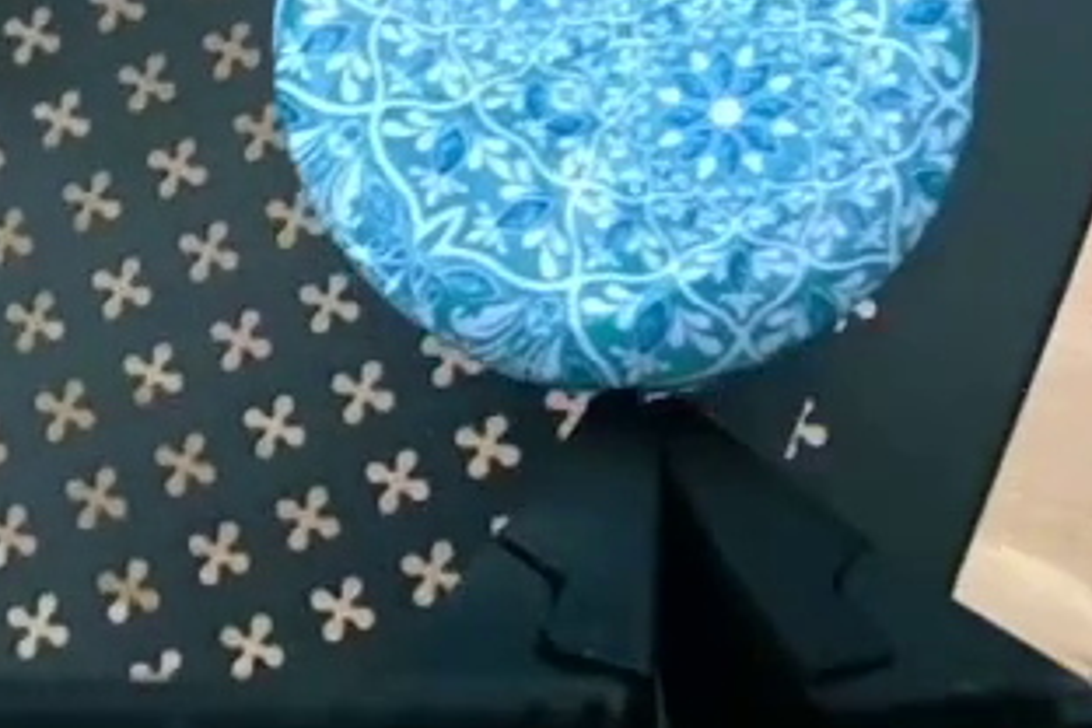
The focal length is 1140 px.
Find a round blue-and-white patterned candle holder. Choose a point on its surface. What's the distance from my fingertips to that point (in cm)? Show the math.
Where the fingertips would meet: at (657, 451), depth ≈ 10.9 cm
Round blue-and-white patterned candle holder: at (628, 29), depth ≈ 9.7 cm
Ahead = object depth − fingertip depth = 9.7 − 10.9 = -1.2 cm
Right of the fingertips ≈ -0.4 cm
Down from the fingertips ≈ -3.8 cm
Straight-line distance = √(ahead² + right² + down²) = √((-1.2)² + (-0.4)² + (-3.8)²) = 4.0 cm
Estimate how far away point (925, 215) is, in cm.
9.7
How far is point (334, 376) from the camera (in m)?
0.134
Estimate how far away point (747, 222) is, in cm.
9.5
